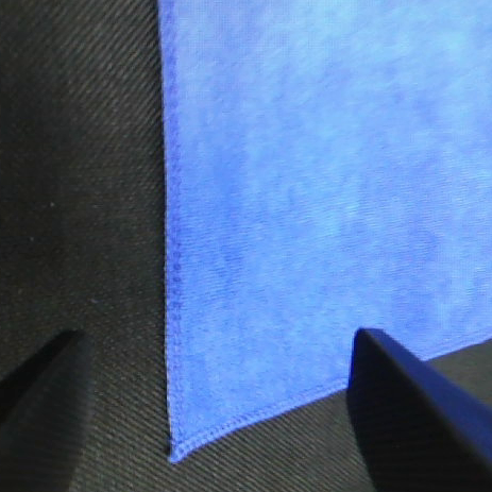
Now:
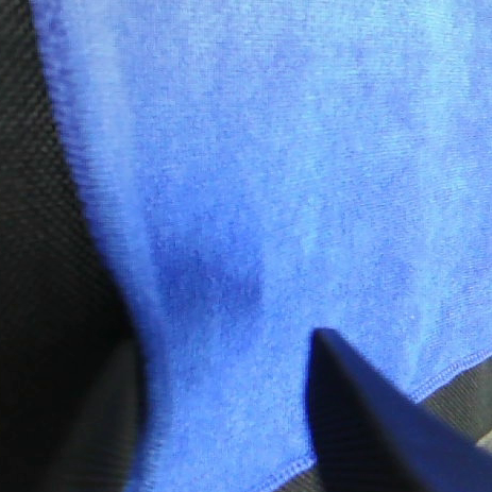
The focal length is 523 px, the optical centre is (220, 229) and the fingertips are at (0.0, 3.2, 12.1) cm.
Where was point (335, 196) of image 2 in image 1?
[372, 177]
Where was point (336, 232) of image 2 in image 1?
[373, 205]
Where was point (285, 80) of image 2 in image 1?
[331, 90]
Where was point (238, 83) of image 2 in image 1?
[296, 93]
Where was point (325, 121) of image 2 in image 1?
[363, 120]
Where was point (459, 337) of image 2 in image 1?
out of view
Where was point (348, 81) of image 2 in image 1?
[381, 91]
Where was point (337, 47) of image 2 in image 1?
[372, 67]
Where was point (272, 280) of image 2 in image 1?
[321, 235]
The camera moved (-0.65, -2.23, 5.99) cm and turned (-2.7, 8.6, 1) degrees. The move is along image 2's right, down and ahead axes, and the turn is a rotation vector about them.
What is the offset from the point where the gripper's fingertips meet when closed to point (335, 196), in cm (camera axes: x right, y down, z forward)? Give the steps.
Same point in image 1: (372, 177)
Lens distortion: small
Without the rotation = (372, 177) rotated by (2.7, -8.6, -1) degrees = (289, 152)
Shift in x = 289 - 335 = -46 px
Pixels from centre = 289 - 220 = 69 px
Depth = (focal length * move right - pixels from centre * move ahead) / shift = (523 * (-0.65) - 69 * 5.99) / (-46) = (-339.95 - 413.31) / (-46) = -753.26 / (-46) = 16.4 cm
Right of the camera = (x - centre x) * depth / focal length = (335 - 220) * 16.4 / 523 = 3.6 cm
Down from the camera = (y - centre y) * depth / focal length = (196 - 229) * 16.4 / 523 = -1.0 cm
From the fingertips = (right, down, depth) - fingertips = (3.6, -1.0, 16.4) - (0.0, 3.2, 12.1) = (3.6, -4.2, 4.3) cm
Between the fingers? no
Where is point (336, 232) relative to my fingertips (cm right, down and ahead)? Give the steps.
Same point in image 1: (373, 205)
Lens distortion: small
Without the rotation = (373, 205) rotated by (2.7, -8.6, -1) degrees = (290, 179)
Shift in y = 179 - 232 = -53 px
Pixels from centre = 179 - 229 = -50 px
Depth = (focal length * move down - pixels from centre * move ahead) / shift = (523 * (-2.23) - (-50) * 5.99) / (-53) = (-1166.29 - (-299.5)) / (-53) = -866.79 / (-53) = 16.4 cm
Right of the camera = (x - centre x) * depth / focal length = (336 - 220) * 16.4 / 523 = 3.6 cm
Down from the camera = (y - centre y) * depth / focal length = (232 - 229) * 16.4 / 523 = 0.1 cm
From the fingertips = (right, down, depth) - fingertips = (3.6, 0.1, 16.4) - (0.0, 3.2, 12.1) = (3.6, -3.1, 4.3) cm
Between the fingers? no
